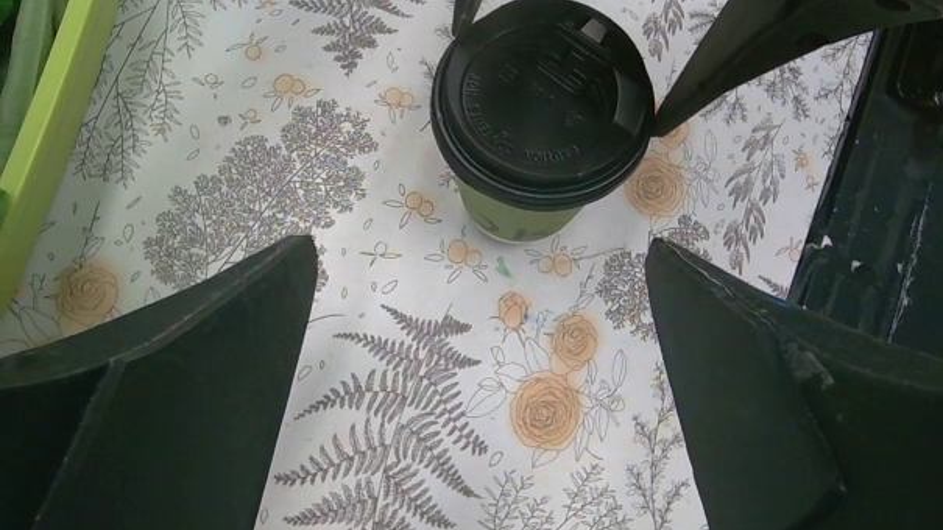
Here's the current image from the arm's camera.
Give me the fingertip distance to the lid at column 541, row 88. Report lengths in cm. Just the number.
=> 10.6
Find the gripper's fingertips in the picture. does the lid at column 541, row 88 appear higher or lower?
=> higher
